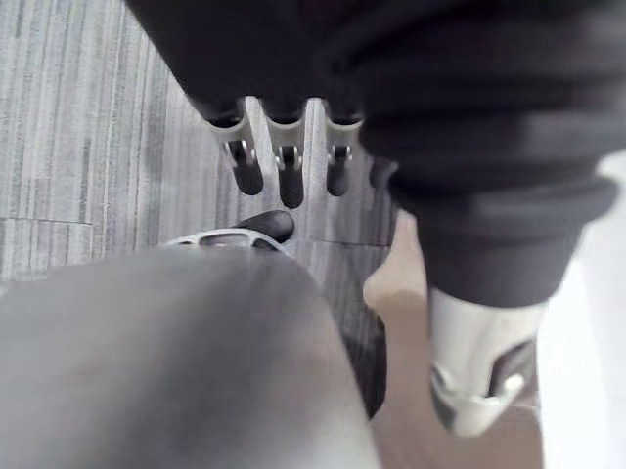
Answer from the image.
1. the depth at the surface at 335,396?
4.7 in
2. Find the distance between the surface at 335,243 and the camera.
24.1 in
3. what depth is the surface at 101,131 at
20.9 in
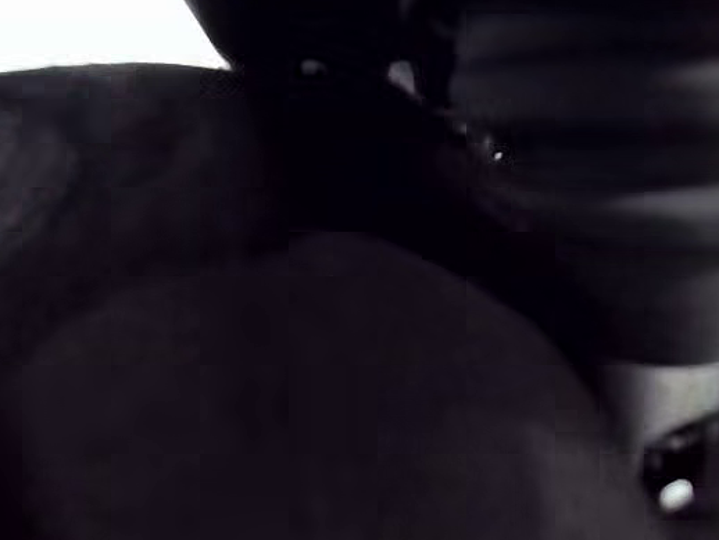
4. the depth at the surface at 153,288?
2.9 in
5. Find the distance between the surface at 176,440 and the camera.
2.5 in
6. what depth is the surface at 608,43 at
1.9 in
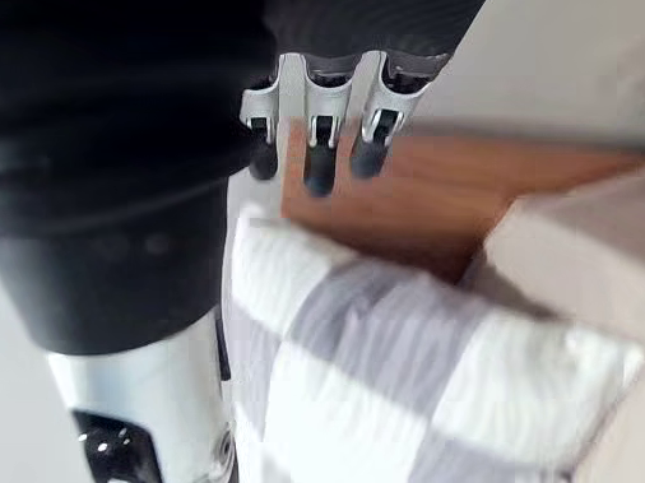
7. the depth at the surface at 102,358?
2.5 in
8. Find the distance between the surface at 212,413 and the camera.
3.2 in
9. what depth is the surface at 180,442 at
3.0 in
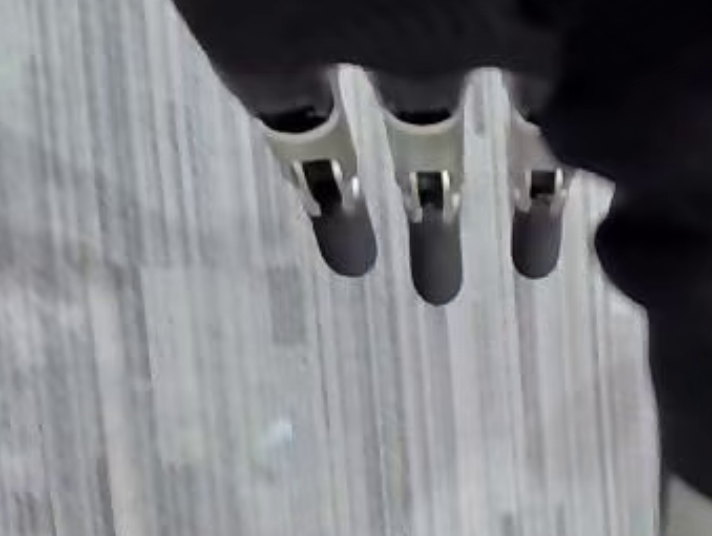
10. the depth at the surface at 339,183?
5.7 in
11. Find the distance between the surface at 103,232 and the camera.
24.0 in
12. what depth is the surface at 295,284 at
25.4 in
